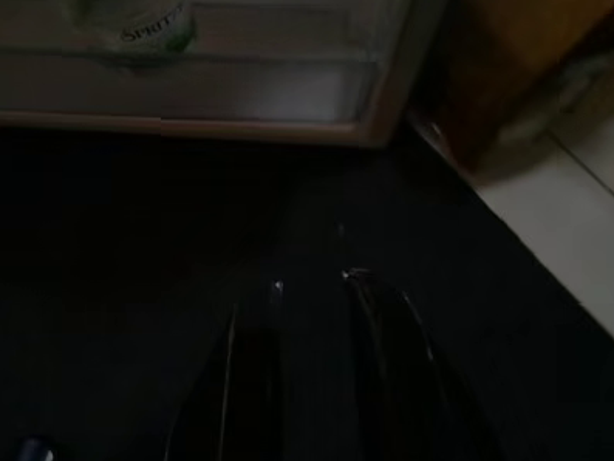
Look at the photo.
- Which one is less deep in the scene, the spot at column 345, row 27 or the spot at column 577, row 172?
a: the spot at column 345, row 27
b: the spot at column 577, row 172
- a
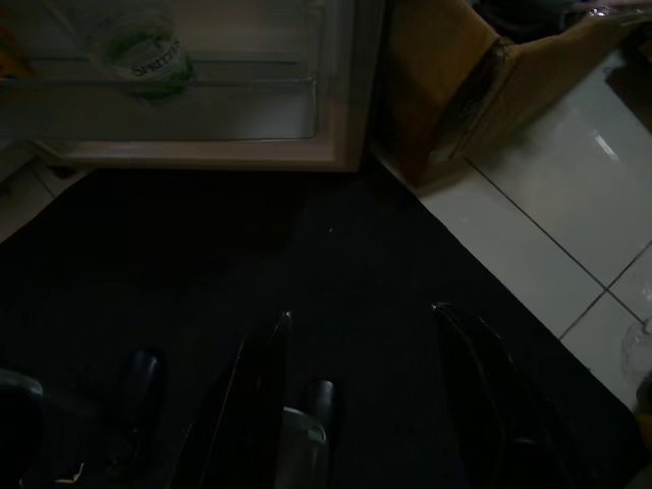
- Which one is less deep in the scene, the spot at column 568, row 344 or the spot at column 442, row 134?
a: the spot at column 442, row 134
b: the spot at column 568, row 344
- a
